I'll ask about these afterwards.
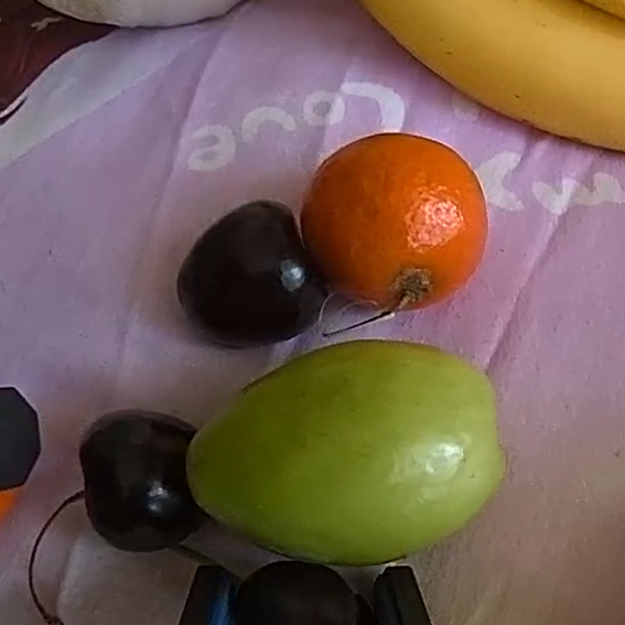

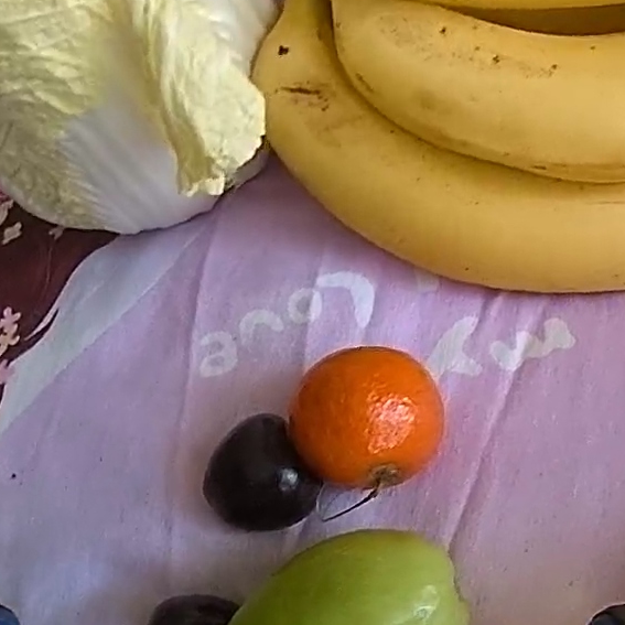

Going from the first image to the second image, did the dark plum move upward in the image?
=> No
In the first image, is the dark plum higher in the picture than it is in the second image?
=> Yes
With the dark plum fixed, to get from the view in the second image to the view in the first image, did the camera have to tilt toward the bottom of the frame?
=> Yes
